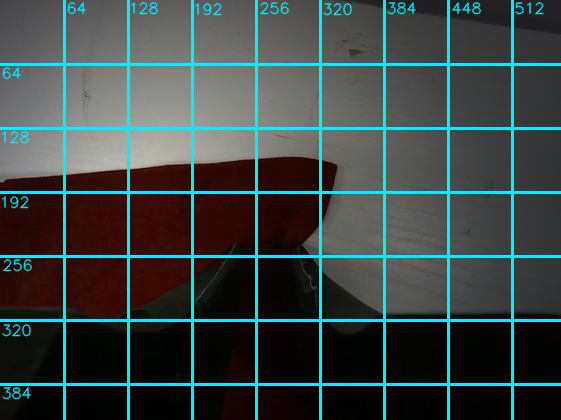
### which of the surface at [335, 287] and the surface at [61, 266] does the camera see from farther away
surface at [61, 266]

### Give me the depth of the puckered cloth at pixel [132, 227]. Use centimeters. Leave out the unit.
16.2

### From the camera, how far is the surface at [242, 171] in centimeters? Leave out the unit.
15.4

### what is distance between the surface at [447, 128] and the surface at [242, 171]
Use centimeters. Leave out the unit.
8.9

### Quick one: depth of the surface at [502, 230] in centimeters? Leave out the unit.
13.6

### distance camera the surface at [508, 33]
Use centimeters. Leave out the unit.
13.9

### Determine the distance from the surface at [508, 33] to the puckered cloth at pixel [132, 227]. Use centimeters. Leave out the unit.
18.4

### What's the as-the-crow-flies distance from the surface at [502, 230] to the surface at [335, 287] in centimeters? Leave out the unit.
8.4

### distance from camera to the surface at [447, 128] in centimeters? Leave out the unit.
14.1

